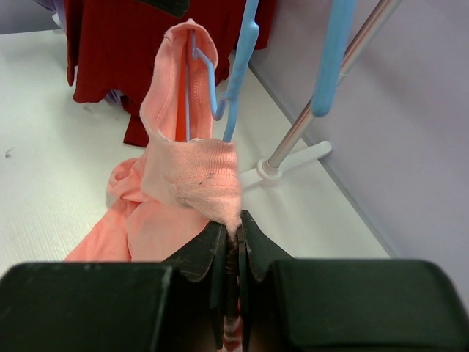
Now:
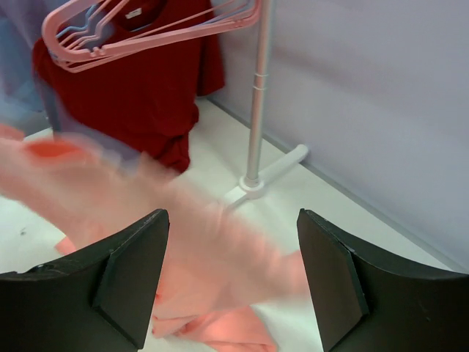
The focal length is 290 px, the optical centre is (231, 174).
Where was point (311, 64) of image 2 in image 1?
[376, 66]
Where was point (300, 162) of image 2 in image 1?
[318, 159]
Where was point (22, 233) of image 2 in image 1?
[7, 156]
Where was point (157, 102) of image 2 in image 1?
hidden
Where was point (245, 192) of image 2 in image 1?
[260, 177]
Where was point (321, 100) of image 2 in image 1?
[369, 107]
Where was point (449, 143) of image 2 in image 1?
out of view
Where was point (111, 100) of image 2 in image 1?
[146, 31]
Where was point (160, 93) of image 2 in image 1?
hidden
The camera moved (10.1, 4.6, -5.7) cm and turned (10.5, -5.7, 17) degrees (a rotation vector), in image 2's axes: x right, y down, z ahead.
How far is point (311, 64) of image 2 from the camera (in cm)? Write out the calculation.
In image 1: (376, 66)
Lens distortion: small
With the camera's turn undone = (376, 66) rotated by (-10.5, 5.7, -17) degrees = (372, 78)
Disparity in x = 372 - 311 = 61 px
Pixels from centre = 372 - 231 = 141 px
Depth = (focal length · move right - pixels from centre · move ahead) / disparity = (290 · 10.1 - 141 · (-5.7)) / 61 = (2929 - (-803.7)) / 61 = 3732.7 / 61 = 61.2 cm
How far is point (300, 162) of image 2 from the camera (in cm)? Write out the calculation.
In image 1: (318, 159)
Lens distortion: small
With the camera's turn undone = (318, 159) rotated by (-10.5, 5.7, -17) degrees = (349, 182)
Disparity in x = 349 - 300 = 49 px
Pixels from centre = 349 - 231 = 118 px
Depth = (focal length · move right - pixels from centre · move ahead) / disparity = (290 · 10.1 - 118 · (-5.7)) / 49 = (2929 - (-672.6)) / 49 = 3601.6 / 49 = 73.5 cm
